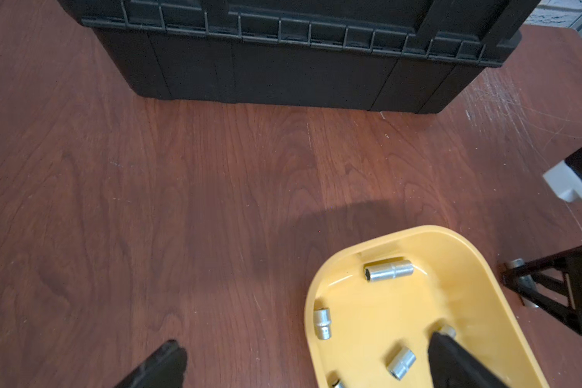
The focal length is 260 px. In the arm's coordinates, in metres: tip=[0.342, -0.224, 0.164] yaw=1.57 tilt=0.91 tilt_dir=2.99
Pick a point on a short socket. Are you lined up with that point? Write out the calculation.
Short socket: at (321, 315)
Where the gripper would land, going straight down: (279, 331)
Offset right in the image ≈ 0.035 m
Offset up in the image ≈ 0.012 m
Image right, in the arm's axes = (cos(yaw), sin(yaw)) = (cos(1.57), sin(1.57)) = (0.001, 1.000)
Image up, in the arm's axes = (-sin(yaw), cos(yaw)) = (-1.000, 0.001)
Move = offset right × image right + offset up × image up = 0.035 × (0.001, 1.000) + 0.012 × (-1.000, 0.001) = (-0.012, 0.035) m
Goal = tip + move = (0.342, -0.224) + (-0.012, 0.035) = (0.330, -0.189) m
Distance to move = √((-0.012)² + 0.035²) = 0.037 m
Lined up (within 0.02 m)? 0.037 ≥ 0.02, so no
